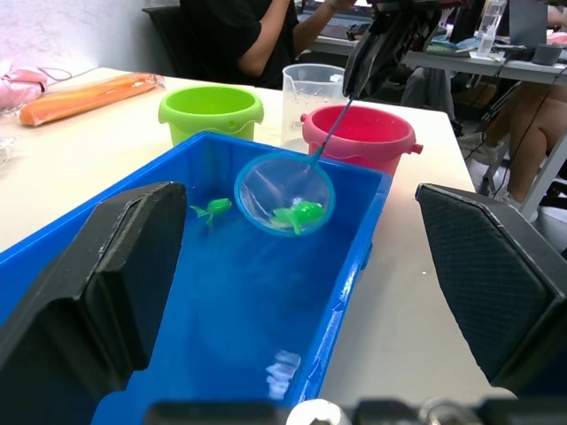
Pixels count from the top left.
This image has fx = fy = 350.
How far away does pixel column 166, row 38 sit from the point where this was shot, in centimeters? Tell me briefly.
Approximately 95.9 cm.
what depth is pixel column 81, row 129 at
(Unit: centimeters) Tell me briefly.
Estimated at 55.3 cm.
From the camera's point of view, is pixel column 90, row 221 more than 10 cm away? (Y/N)
N
What's the length of the vector from pixel column 166, row 38 to pixel column 538, row 65, in centimeters? Tell me briefly.
I get 104.5 cm.
